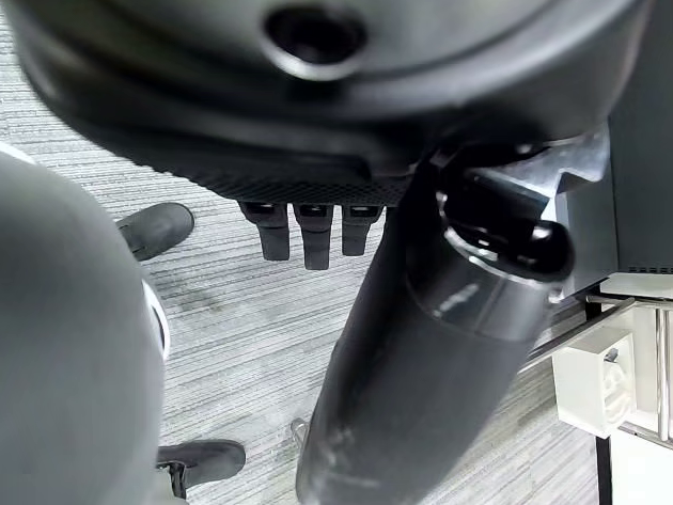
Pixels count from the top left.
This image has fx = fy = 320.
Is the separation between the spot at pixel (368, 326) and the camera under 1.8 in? no
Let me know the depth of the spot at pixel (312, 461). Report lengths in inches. 3 in
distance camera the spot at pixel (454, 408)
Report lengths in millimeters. 61 mm
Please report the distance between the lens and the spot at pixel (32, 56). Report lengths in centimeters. 5 cm
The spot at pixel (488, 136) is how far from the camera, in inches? 2 in
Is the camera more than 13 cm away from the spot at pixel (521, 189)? no
